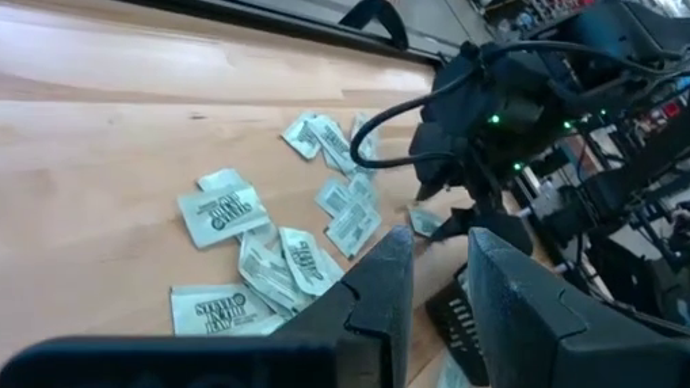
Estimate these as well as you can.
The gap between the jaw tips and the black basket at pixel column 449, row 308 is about 30.6 centimeters.
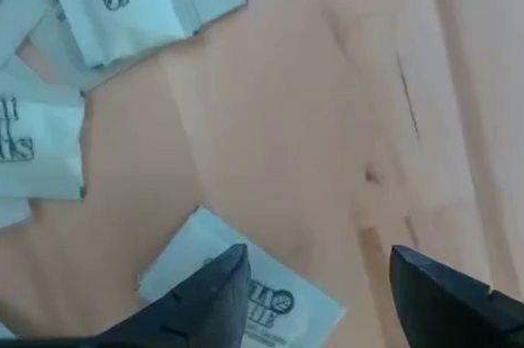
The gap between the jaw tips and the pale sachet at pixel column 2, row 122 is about 10.2 centimeters.
